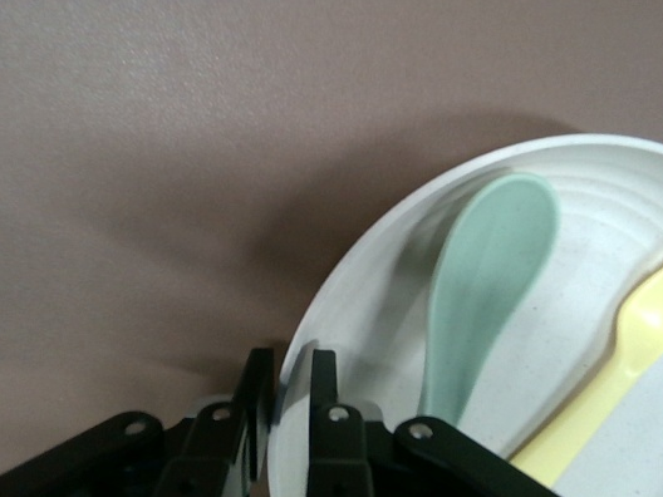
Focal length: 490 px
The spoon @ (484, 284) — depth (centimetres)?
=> 15.7 centimetres
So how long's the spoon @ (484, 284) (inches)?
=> 3.0 inches
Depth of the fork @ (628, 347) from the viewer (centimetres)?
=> 16.9 centimetres
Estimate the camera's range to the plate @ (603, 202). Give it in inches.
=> 6.3 inches
